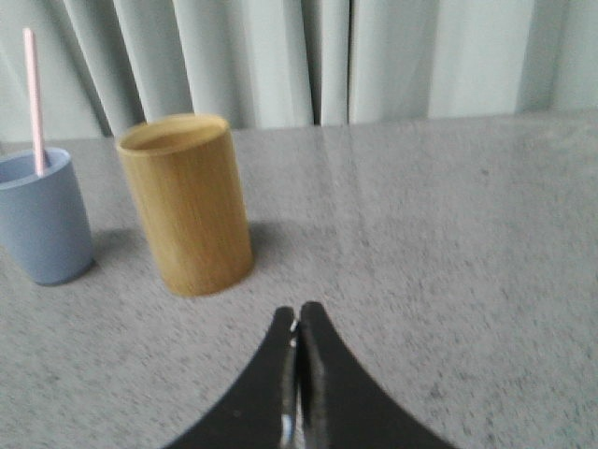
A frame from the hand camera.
> Express the location of the blue cup relative to the camera as a 3D vector in centimetres, with the axes being x right, y up, z backward.
-20.1, -0.8, -37.1
